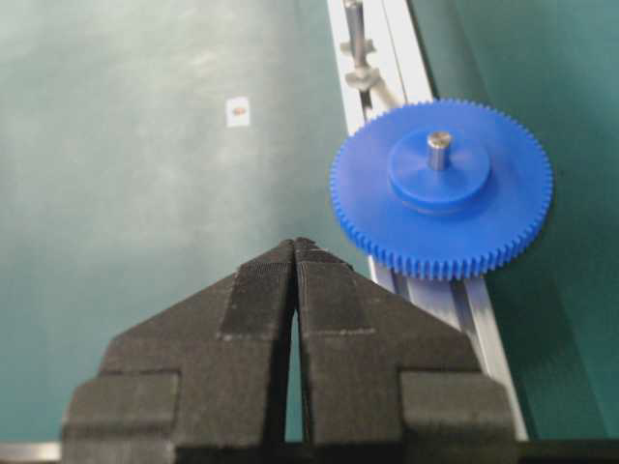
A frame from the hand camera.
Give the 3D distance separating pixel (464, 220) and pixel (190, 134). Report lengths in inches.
9.1 in
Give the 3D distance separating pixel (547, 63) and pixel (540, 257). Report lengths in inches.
6.5 in
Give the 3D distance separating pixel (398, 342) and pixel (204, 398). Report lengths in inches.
1.2 in
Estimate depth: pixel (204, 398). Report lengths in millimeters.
79 mm
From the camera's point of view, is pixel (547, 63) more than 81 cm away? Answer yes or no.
no
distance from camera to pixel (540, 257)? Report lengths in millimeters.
360 mm
